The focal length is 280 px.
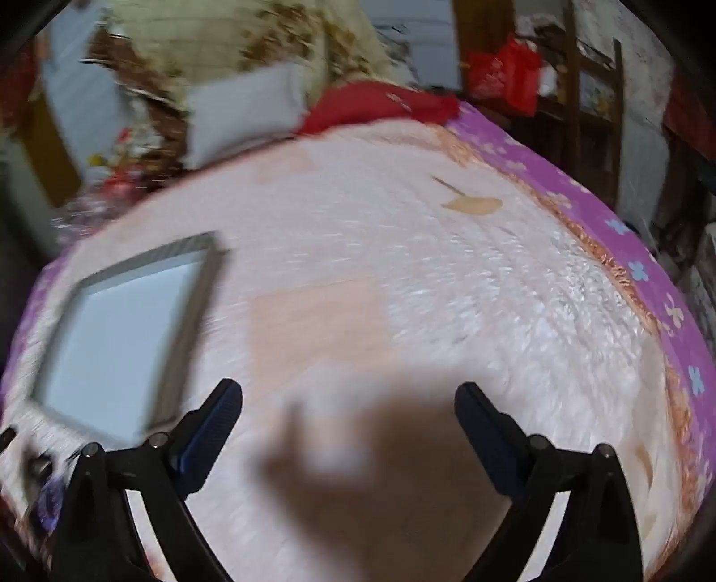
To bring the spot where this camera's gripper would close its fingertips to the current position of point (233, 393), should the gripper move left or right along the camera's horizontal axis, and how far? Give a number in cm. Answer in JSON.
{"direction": "left", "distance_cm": 4.6}

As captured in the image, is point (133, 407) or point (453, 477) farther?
point (133, 407)

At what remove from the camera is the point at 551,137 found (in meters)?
0.598

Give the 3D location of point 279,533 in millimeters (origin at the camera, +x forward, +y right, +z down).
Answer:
(121, -41, 138)

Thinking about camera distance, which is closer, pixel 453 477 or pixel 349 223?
pixel 453 477

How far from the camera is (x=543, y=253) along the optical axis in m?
0.211

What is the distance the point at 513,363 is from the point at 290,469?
0.164 m

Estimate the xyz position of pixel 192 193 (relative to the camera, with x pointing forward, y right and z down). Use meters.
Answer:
(0.484, -0.328, -0.242)

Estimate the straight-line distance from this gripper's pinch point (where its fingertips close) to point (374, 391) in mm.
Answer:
50

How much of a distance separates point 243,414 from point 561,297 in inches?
10.69

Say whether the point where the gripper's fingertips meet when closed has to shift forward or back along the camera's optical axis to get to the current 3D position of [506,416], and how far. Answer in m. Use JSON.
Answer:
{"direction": "back", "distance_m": 0.053}

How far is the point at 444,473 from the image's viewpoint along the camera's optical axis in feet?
0.430

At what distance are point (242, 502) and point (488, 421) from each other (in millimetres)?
157

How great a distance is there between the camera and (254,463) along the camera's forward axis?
0.153m

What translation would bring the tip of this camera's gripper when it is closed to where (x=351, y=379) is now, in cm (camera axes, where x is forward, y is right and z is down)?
(5.0, 0.3, 1.3)

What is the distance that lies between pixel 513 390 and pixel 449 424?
0.050 m

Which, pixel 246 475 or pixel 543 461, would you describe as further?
pixel 246 475

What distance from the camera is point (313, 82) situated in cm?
70.1

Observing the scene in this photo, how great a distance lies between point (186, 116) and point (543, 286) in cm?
111.0

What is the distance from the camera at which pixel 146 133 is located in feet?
2.165

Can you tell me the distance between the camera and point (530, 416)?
0.139 meters

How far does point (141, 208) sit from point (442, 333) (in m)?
0.764

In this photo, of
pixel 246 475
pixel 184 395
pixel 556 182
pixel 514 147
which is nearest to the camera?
pixel 246 475

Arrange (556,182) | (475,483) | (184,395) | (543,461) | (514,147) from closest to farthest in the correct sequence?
1. (543,461)
2. (475,483)
3. (184,395)
4. (556,182)
5. (514,147)

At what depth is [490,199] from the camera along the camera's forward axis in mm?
273

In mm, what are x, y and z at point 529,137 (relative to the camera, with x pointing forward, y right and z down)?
(653, 636, -584)

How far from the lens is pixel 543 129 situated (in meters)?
0.598
